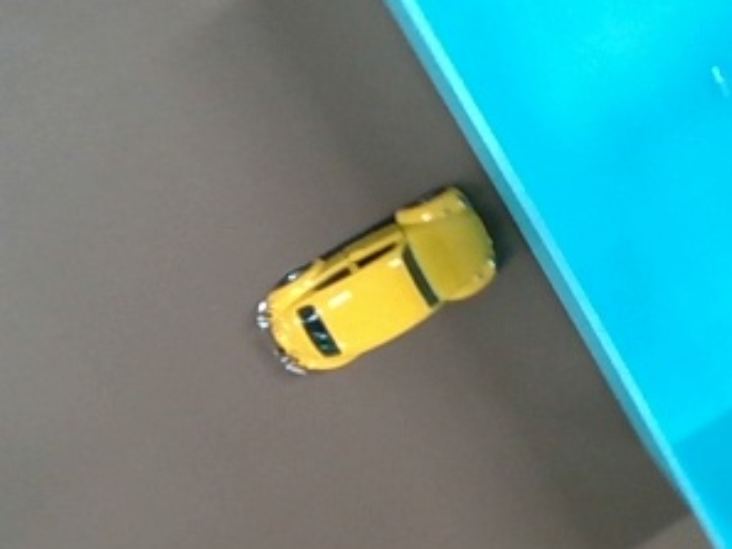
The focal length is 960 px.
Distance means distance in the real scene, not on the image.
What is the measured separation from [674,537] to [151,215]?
31.3 centimetres

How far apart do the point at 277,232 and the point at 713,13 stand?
0.218m

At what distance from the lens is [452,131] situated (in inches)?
16.95

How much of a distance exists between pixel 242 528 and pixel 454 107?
22.4 centimetres

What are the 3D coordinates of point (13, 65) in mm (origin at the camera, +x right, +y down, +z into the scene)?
(-146, -87, 399)

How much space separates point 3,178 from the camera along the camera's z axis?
1.341 ft

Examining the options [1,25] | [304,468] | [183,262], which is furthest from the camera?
[304,468]

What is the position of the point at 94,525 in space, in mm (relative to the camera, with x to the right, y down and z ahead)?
(-130, 121, 451)

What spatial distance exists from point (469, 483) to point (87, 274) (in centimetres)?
21.0

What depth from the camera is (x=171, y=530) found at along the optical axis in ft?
1.498

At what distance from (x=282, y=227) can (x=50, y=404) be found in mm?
135

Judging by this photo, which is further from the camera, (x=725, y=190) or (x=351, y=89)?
(x=725, y=190)

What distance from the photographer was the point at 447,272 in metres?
0.419

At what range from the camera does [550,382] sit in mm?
464

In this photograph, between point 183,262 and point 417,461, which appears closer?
point 183,262

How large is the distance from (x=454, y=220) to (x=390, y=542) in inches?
6.68

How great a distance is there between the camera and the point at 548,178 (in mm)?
441

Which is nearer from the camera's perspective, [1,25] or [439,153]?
[1,25]

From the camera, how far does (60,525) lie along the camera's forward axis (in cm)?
44.9

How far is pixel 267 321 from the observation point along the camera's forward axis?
0.437 meters

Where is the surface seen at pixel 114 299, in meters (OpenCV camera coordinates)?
(-0.113, 0.011, 0.428)

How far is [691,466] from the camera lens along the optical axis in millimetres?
460

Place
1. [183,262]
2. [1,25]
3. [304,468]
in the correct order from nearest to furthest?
[1,25]
[183,262]
[304,468]
